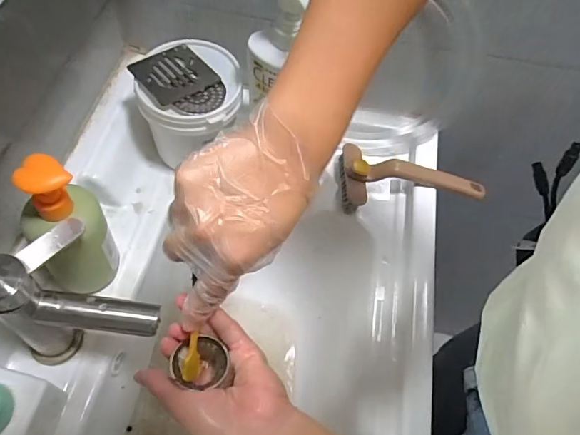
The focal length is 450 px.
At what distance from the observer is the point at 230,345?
33.0 cm

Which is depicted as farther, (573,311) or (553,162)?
(553,162)

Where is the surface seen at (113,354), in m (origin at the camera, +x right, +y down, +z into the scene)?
(-0.196, 0.152, 0.491)

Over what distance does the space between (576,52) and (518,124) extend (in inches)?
4.23

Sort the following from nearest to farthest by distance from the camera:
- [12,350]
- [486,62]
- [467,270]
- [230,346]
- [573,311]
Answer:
[573,311], [230,346], [12,350], [486,62], [467,270]

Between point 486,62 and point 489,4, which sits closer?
point 489,4

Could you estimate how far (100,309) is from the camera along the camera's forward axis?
0.382m

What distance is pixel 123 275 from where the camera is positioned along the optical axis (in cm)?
52.7

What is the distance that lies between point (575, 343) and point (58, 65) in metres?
0.658

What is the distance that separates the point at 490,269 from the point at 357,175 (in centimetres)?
31.1

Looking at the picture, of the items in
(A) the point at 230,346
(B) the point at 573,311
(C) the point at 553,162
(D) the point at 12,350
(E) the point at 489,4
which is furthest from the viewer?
(C) the point at 553,162

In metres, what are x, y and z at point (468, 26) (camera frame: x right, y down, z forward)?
(0.208, -0.225, 0.548)

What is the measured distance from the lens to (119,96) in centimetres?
58.6

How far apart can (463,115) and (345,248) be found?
24.8 cm

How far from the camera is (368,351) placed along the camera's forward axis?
572mm

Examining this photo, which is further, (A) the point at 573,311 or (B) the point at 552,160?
(B) the point at 552,160

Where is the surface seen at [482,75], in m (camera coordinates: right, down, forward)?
(0.244, -0.180, 0.595)

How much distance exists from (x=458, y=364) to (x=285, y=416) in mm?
501

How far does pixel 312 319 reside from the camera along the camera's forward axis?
0.617 meters

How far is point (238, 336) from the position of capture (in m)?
0.330

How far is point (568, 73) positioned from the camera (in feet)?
1.863

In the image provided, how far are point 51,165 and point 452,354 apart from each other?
0.636 metres

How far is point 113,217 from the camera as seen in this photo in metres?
0.554
